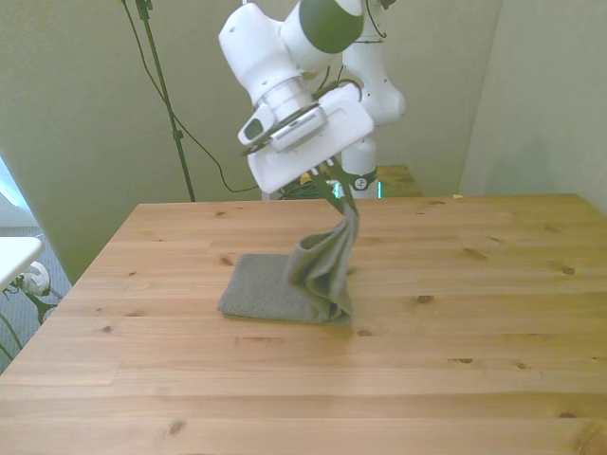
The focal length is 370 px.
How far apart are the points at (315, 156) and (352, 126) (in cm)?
7.1
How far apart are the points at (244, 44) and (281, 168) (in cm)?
18.3
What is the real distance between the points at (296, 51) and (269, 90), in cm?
8.6
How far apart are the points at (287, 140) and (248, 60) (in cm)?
12.6
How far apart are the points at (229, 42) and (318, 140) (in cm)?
18.9
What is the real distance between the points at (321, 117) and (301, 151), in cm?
5.9
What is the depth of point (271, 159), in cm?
58.3
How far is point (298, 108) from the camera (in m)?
0.548
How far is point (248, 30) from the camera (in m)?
0.531
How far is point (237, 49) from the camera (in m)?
0.538
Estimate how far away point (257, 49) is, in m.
0.533
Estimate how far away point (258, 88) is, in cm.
54.6
